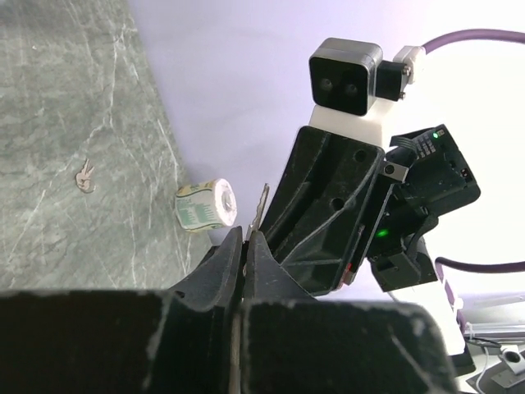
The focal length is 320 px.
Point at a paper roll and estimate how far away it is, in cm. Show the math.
Location: (205, 205)
Edges: (175, 211), (235, 200)
Apparent span = sqrt((235 - 175)^2 + (211 - 200)^2) = 61 px
Real span ≈ 12.5 cm
Depth = focal length * real span / apparent span = 320 * 12.5 / 61 = 65.6 cm
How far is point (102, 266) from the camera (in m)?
0.45
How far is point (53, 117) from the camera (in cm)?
41.2
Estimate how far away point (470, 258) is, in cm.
72.4
